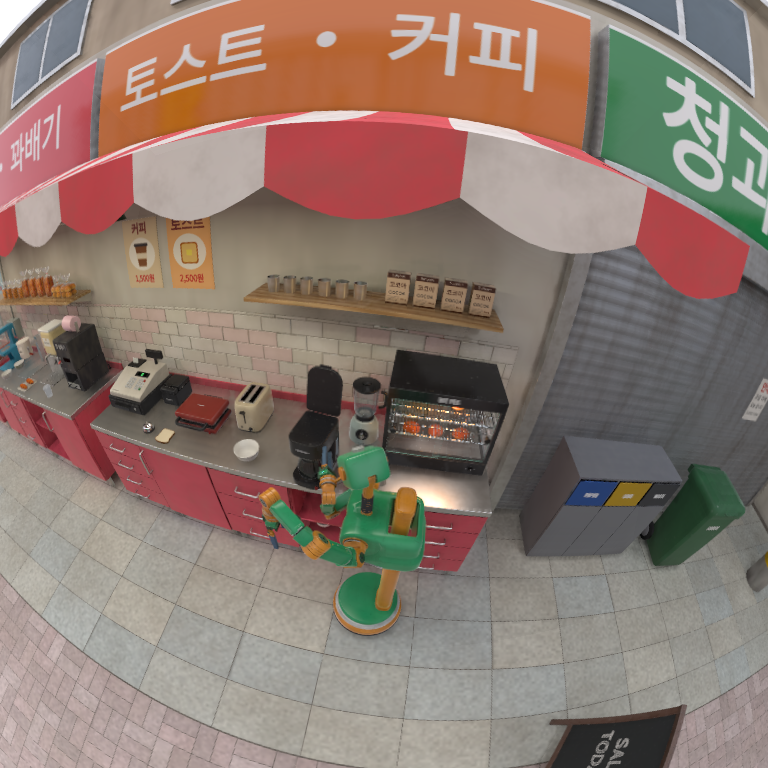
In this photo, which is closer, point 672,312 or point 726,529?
point 672,312

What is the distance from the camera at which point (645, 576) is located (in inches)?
74.37

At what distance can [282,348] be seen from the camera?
2.046m

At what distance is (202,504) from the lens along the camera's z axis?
1.910 m

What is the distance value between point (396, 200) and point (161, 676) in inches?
98.44

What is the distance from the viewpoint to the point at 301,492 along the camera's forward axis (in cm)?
188.1

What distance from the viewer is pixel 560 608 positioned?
1.780 metres

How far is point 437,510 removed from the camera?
5.145 feet

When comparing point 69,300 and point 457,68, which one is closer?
point 457,68

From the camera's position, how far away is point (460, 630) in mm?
1698

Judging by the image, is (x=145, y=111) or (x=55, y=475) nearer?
(x=145, y=111)

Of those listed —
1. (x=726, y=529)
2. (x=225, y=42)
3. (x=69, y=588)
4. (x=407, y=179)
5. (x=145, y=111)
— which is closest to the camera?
(x=407, y=179)

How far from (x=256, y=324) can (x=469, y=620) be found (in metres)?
2.328

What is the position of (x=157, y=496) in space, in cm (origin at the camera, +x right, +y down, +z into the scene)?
(-167.0, 83.0, 201.0)

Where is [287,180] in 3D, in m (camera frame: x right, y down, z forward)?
(-0.144, -0.304, 0.428)

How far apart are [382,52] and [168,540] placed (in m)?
3.232

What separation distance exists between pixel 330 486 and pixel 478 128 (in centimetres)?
141.0

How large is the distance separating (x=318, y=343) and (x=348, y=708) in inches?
85.47

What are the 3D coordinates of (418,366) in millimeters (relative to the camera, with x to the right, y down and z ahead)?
(172, -87, 1682)

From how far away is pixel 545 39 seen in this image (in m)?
0.822

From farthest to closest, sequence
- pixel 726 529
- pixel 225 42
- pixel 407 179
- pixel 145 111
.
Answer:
pixel 726 529, pixel 145 111, pixel 225 42, pixel 407 179

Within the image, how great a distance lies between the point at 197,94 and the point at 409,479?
2.369 m

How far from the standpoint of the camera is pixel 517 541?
7.509 ft
